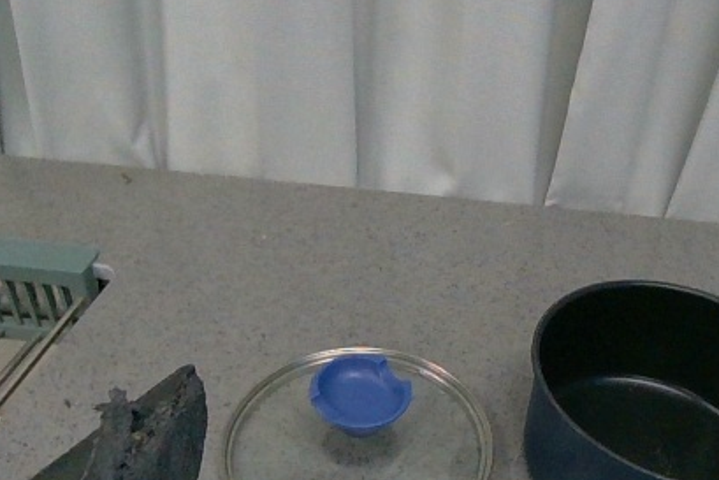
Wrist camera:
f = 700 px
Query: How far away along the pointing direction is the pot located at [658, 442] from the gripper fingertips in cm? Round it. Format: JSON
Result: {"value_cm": 26}
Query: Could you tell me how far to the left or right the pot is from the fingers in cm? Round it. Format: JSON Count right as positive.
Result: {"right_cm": 14}
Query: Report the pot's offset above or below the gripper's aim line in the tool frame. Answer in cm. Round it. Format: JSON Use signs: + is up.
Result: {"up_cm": -26}
